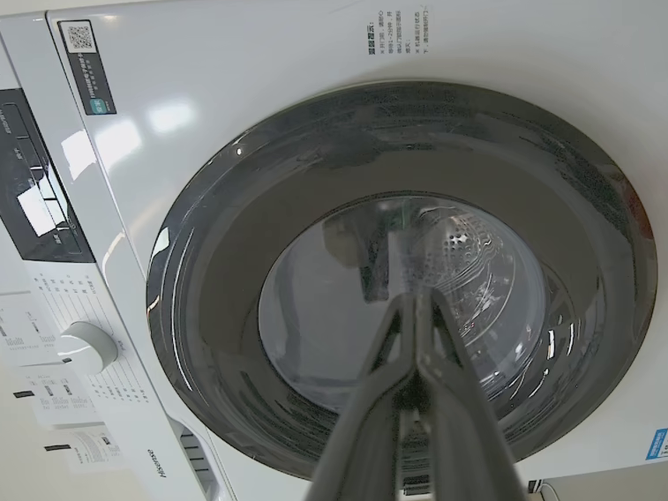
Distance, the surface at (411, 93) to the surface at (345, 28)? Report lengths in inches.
2.7 in
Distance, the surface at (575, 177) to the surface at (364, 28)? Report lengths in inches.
7.2 in
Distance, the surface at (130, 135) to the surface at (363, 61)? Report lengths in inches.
7.6 in
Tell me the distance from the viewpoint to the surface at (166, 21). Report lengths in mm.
310 mm
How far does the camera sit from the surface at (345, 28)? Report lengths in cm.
29.4 cm
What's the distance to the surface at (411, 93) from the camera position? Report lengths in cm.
27.2 cm
